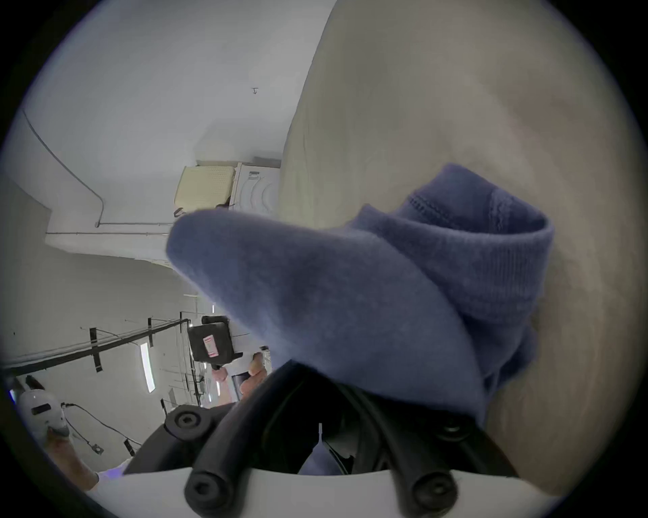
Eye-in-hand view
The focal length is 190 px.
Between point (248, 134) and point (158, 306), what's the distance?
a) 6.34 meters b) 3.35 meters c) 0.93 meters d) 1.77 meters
a
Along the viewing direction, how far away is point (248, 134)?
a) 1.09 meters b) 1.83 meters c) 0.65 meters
a
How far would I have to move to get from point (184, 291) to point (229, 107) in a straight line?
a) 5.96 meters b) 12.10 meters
a
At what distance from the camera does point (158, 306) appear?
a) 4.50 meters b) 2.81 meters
a
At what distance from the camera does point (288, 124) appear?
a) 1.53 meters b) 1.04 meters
b
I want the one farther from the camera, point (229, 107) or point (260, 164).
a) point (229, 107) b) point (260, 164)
b
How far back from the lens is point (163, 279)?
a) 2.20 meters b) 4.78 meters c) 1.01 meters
b
